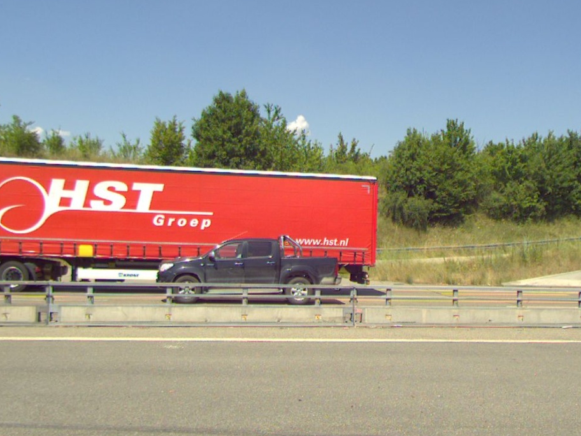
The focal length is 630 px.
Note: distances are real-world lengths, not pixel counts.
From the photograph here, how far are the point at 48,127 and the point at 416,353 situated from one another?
139ft

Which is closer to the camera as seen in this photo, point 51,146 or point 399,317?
point 399,317

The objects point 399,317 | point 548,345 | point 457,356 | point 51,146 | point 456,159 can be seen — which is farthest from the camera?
point 456,159

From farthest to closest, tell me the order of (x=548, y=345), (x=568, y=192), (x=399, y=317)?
1. (x=568, y=192)
2. (x=399, y=317)
3. (x=548, y=345)

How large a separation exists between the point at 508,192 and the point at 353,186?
3344cm

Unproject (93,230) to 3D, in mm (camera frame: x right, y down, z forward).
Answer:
(-6106, 387, 20119)

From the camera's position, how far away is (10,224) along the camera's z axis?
19976 millimetres

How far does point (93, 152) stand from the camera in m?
45.3

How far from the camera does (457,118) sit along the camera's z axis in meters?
51.8

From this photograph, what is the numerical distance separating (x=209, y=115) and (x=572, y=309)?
1317 inches

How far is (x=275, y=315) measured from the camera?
1265 centimetres

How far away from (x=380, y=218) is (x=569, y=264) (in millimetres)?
13537

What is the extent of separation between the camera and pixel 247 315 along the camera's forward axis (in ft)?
41.4

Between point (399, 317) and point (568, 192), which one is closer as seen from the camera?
point (399, 317)

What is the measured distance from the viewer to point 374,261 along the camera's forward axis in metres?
17.9

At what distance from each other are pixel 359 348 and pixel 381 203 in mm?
12589

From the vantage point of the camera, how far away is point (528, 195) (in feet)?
167

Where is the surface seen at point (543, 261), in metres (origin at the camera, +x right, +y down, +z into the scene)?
(13.48, 2.19, 32.47)

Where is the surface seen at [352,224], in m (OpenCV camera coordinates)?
(2.11, 0.23, 20.95)

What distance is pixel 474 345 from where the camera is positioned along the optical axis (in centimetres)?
945

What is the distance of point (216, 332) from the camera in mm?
10458

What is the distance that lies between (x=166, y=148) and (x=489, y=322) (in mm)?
36260

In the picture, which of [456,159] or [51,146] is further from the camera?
[456,159]
